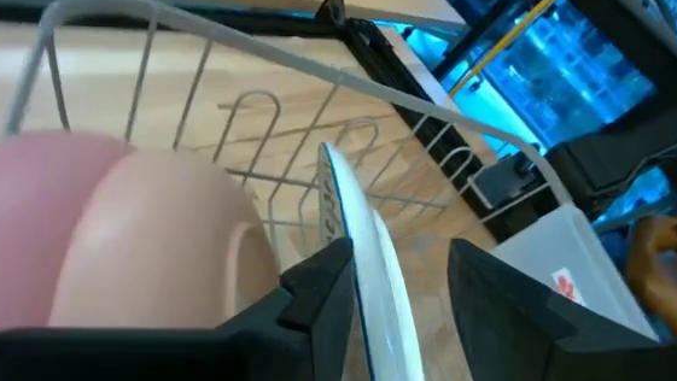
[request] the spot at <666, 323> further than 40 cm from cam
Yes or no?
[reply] Yes
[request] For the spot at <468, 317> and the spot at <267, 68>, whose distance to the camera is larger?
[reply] The spot at <267, 68>
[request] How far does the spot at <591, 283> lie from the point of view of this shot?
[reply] 27.4 cm
